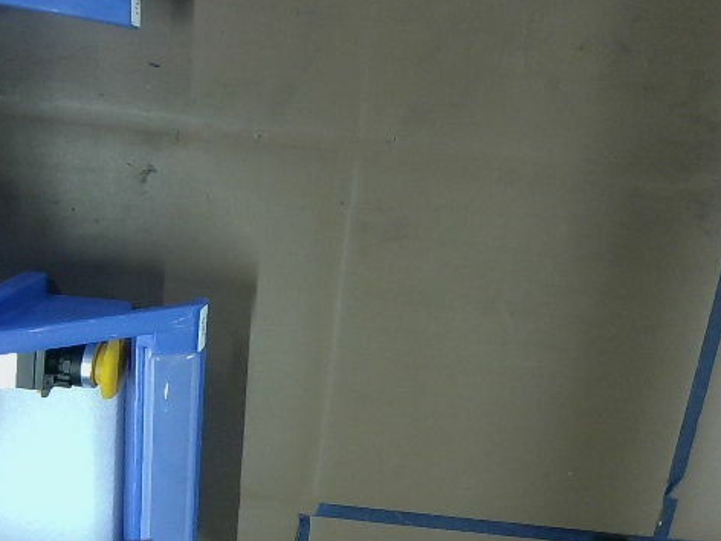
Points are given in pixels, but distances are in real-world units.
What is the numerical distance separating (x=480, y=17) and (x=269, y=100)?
12.6 centimetres

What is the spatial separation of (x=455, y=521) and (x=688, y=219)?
0.784ft

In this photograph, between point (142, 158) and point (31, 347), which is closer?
point (31, 347)

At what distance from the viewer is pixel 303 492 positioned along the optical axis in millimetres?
458

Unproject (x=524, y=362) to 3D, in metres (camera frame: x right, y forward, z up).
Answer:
(0.102, 0.447, -0.058)

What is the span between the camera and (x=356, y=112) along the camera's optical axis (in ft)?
1.35

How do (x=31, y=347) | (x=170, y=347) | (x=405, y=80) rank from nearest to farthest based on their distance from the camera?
(x=31, y=347), (x=170, y=347), (x=405, y=80)

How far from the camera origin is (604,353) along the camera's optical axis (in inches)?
17.64

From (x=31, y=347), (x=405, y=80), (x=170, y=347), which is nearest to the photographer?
(x=31, y=347)

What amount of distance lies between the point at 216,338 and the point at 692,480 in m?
0.32

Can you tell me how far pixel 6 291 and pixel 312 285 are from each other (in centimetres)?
17.2

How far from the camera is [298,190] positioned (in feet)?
1.37

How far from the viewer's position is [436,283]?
0.43m

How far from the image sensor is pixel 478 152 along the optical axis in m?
0.42

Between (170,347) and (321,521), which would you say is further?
(321,521)

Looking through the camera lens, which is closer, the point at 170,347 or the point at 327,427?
the point at 170,347

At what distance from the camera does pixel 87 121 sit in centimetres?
40.5

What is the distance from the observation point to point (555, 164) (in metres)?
0.42

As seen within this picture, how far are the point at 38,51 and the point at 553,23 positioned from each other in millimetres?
291

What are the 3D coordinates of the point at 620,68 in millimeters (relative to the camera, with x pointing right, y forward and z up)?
(147, 414, 114)

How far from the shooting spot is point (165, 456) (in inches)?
14.08

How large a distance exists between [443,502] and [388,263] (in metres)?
0.16

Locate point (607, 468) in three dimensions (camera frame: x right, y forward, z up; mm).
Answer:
(160, 464, -129)
